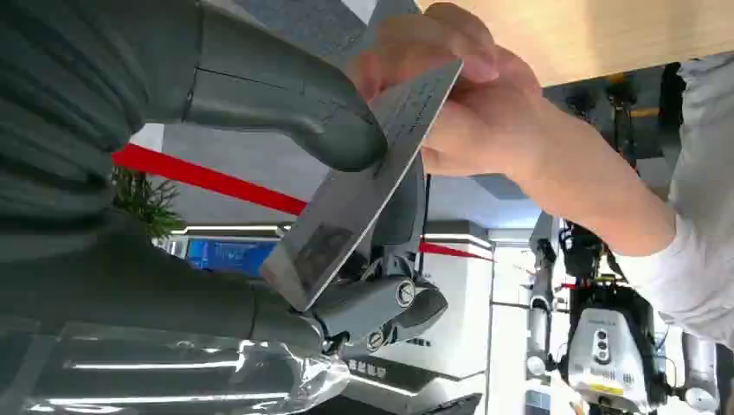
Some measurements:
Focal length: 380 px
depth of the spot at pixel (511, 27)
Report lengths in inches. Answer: 15.7 in from the camera.
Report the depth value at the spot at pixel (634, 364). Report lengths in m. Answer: The depth is 1.437 m.
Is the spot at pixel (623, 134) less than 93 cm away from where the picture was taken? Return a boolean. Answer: false
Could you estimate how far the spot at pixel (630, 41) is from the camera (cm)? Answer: That's 40.7 cm.
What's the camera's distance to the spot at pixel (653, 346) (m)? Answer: Close to 1.493 m.
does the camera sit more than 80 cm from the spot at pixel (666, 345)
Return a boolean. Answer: true
